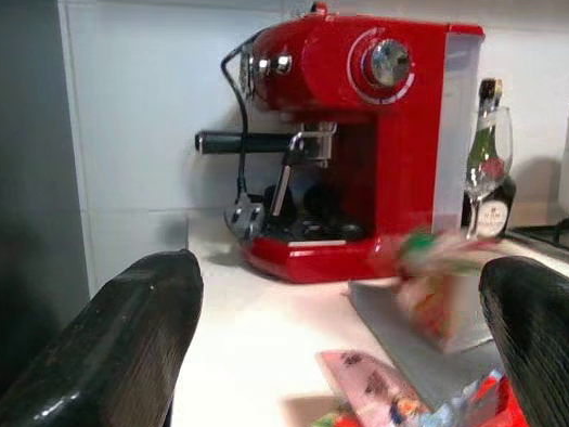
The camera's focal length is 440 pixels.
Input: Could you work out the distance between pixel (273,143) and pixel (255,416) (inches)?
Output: My estimate is 13.2 in.
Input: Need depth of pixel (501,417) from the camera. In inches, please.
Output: 5.7 in or so.
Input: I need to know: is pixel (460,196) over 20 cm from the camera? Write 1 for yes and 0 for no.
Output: 1
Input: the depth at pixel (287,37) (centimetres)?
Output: Roughly 44.3 cm.
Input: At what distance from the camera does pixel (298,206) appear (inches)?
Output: 24.4 in, roughly.
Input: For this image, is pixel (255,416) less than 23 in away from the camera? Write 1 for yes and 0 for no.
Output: 1
